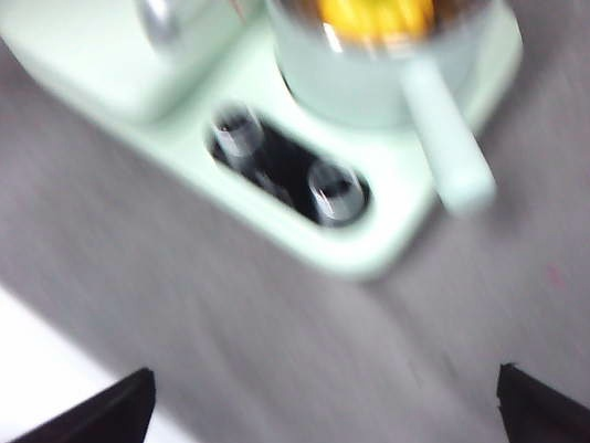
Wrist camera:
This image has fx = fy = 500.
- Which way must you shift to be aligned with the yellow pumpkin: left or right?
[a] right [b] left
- a
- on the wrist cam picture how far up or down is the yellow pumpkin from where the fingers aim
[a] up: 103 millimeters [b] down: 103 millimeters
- a
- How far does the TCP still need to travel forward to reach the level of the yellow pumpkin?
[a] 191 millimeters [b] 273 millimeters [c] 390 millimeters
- b
